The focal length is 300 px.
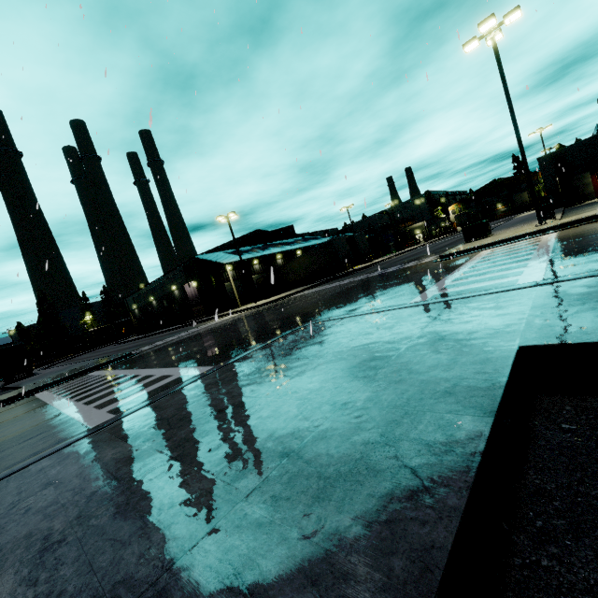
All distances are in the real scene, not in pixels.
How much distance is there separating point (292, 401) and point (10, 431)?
9294 millimetres

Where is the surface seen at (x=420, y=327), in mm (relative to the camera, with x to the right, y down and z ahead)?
(1824, 430, 4508)

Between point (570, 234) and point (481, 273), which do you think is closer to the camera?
point (481, 273)

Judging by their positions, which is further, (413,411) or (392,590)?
(413,411)

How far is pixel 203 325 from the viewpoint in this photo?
2823cm

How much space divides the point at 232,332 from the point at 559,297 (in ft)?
42.0

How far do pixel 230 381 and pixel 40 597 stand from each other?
3.24m

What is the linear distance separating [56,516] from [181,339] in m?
18.5

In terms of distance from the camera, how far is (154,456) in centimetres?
304

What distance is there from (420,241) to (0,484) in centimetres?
7470

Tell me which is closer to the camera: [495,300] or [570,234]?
[495,300]

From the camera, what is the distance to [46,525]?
2412mm

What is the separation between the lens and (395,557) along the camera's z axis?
1.29m

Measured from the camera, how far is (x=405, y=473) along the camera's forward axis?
1.74m

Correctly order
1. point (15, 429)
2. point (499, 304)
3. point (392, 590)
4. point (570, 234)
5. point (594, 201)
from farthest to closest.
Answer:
1. point (594, 201)
2. point (570, 234)
3. point (15, 429)
4. point (499, 304)
5. point (392, 590)

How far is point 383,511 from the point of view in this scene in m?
1.54

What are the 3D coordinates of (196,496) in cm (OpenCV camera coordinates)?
(-74, 143, 216)

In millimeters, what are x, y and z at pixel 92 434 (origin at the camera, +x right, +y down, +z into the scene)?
(-3074, 2014, 4461)

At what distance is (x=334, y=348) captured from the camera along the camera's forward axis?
4.91m

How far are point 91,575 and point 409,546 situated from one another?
5.99ft

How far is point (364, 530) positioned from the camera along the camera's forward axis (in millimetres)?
1466

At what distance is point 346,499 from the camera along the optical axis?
1.69 metres

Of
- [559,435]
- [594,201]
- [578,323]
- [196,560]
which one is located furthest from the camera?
[594,201]
